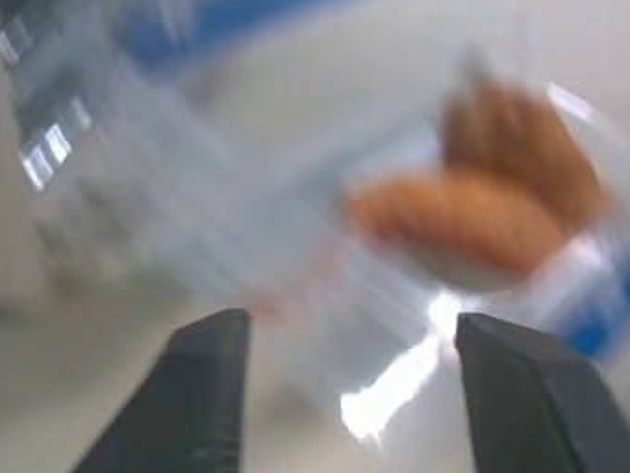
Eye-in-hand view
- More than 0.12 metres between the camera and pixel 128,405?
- no
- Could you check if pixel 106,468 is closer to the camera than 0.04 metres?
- no
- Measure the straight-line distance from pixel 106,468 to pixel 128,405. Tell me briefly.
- About 0.009 metres.
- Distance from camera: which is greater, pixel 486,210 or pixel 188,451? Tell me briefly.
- Looks like pixel 486,210.
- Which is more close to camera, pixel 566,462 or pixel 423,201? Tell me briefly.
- Pixel 566,462, by the look of it.
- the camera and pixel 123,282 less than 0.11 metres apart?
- no
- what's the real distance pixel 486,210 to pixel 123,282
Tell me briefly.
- Roughly 0.125 metres in a straight line.
